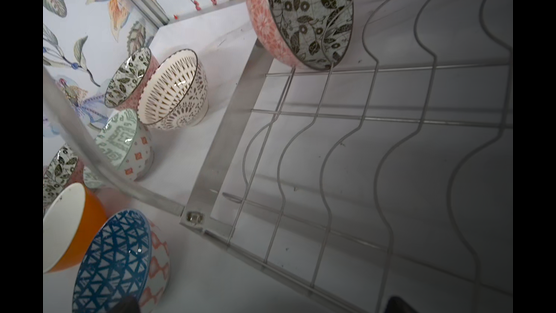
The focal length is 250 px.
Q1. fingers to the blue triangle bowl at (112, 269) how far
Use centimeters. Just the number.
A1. 27.1

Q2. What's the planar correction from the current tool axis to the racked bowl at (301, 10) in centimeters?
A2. right by 4.6, up by 10.6

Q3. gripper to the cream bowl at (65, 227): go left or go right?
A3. left

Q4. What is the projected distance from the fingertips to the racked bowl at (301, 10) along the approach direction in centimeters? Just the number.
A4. 22.6

